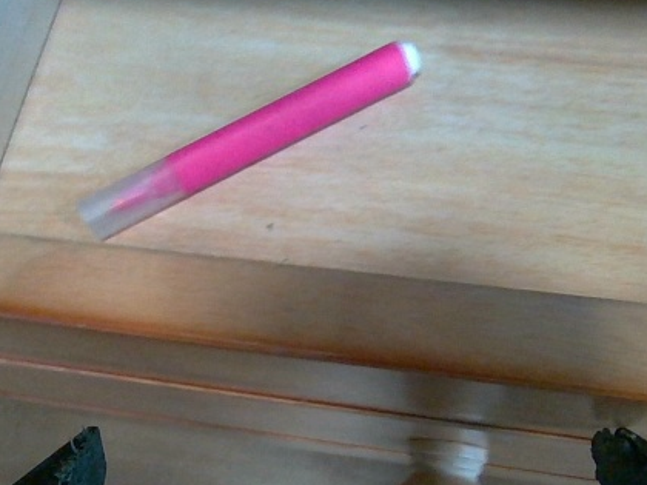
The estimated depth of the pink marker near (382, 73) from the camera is 22 centimeters.
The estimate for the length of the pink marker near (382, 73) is 13 centimeters.
